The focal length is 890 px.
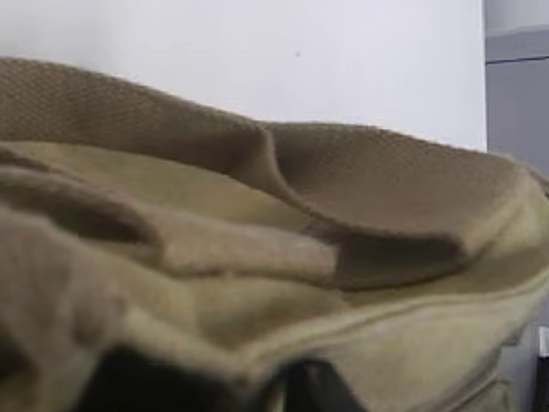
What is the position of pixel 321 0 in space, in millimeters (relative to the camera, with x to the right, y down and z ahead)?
(25, -109, 480)

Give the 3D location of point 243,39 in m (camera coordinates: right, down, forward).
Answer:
(-0.015, -0.079, 0.422)

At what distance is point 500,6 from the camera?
2.335ft

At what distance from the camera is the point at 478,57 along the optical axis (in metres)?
0.657

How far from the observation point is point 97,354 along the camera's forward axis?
0.089m

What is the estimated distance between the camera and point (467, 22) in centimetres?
63.8

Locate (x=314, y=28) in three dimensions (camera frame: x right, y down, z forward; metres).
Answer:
(0.021, -0.093, 0.473)

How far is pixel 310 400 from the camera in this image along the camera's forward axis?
0.104 metres

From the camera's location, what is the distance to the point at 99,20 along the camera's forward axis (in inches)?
13.52

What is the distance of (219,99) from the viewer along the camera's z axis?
406 millimetres

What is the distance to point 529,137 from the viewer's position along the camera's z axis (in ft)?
3.544

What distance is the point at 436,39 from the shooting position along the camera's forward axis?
597 mm
